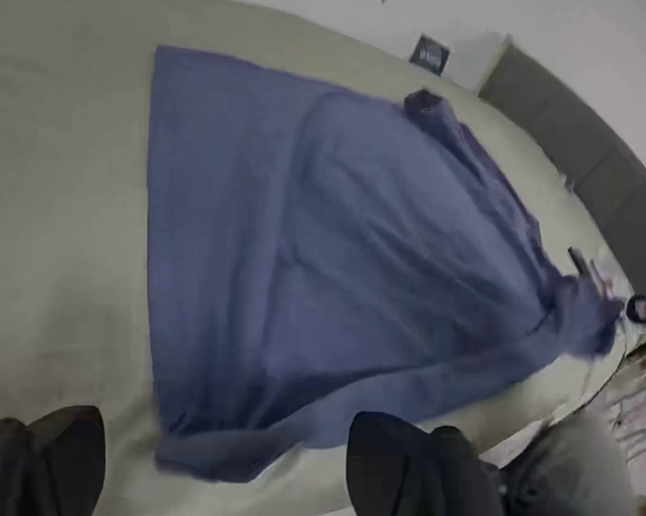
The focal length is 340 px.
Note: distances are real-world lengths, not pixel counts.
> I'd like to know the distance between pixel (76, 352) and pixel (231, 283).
109 millimetres
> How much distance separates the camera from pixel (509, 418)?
311 millimetres
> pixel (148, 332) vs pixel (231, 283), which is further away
pixel (231, 283)
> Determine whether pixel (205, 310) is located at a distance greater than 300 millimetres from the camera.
no
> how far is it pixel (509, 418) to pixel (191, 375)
323 millimetres
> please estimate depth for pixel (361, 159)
397 millimetres
